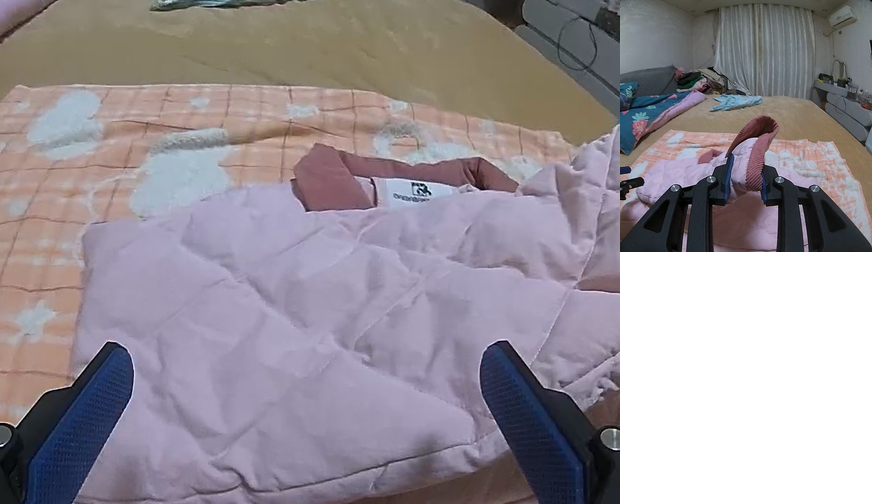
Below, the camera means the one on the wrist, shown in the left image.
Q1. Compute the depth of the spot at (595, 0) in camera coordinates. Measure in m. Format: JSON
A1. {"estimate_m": 1.524}

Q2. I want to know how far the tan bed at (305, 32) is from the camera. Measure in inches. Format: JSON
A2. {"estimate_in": 29.2}

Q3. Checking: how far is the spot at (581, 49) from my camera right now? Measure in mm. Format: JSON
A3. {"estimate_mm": 1473}

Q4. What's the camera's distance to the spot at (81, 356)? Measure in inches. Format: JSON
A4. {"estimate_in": 7.6}

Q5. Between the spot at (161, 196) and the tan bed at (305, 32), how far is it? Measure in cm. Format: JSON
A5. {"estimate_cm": 53.8}

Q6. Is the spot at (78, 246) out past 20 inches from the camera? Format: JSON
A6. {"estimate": false}

